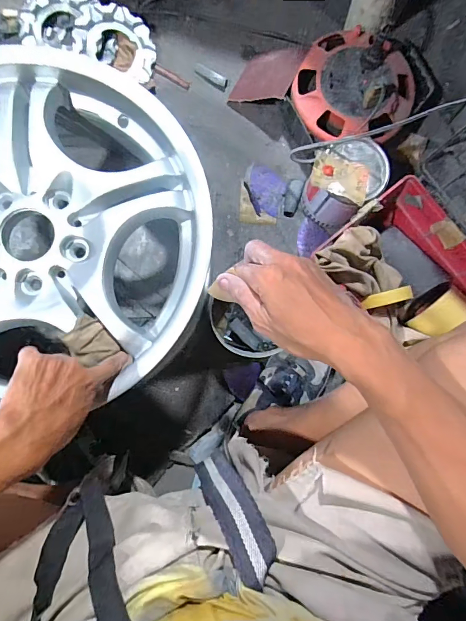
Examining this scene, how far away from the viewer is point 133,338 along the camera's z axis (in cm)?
48.7

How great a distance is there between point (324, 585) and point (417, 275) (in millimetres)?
433

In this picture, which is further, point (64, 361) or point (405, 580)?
point (64, 361)

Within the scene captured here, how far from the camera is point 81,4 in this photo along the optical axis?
2.196 feet

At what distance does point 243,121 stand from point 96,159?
0.271 m

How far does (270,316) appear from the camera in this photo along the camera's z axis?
1.105 ft

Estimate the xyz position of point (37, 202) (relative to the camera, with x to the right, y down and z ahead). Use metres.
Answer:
(-0.256, -0.141, 0.508)

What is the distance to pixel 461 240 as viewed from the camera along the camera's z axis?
1.785ft

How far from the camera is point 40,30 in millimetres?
675

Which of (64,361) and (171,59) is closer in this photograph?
(64,361)

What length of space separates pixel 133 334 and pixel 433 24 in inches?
29.50

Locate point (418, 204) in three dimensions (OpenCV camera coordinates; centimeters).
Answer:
(27.2, -15.5, 56.9)

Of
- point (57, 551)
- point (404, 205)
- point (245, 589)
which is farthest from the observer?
point (404, 205)

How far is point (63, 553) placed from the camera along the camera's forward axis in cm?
36.6

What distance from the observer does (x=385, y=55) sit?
24.61 inches

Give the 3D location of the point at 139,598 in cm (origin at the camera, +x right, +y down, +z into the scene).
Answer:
(-7.1, 21.9, 29.5)

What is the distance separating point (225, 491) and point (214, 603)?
91 millimetres

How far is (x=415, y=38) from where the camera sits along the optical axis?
0.714m

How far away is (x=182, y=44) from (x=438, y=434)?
0.755 m

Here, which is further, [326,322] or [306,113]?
[306,113]

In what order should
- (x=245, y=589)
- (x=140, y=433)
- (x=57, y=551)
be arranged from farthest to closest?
1. (x=140, y=433)
2. (x=57, y=551)
3. (x=245, y=589)

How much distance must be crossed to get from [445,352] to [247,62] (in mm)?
626

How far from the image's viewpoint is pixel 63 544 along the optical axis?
0.371m
